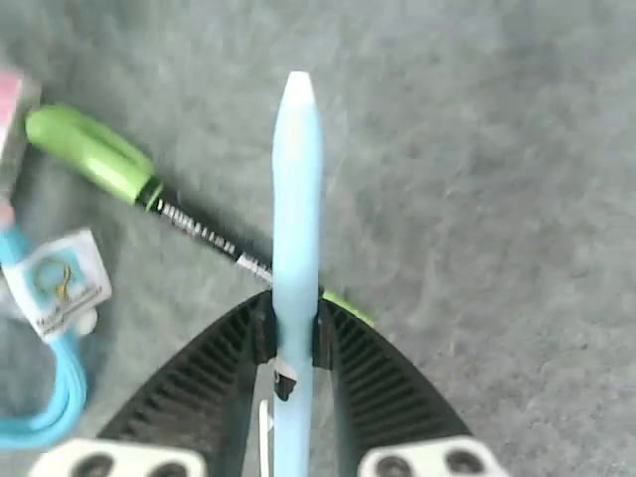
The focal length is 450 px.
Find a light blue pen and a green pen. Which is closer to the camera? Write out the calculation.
Light blue pen: pixel (296, 149), depth ≈ 10.0 cm
Green pen: pixel (72, 136), depth ≈ 15.3 cm
Compare the depths: 10.0 < 15.3
Closer to the camera: light blue pen
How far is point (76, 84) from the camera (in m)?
0.16
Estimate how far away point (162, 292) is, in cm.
17.3
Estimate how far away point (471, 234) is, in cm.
19.0
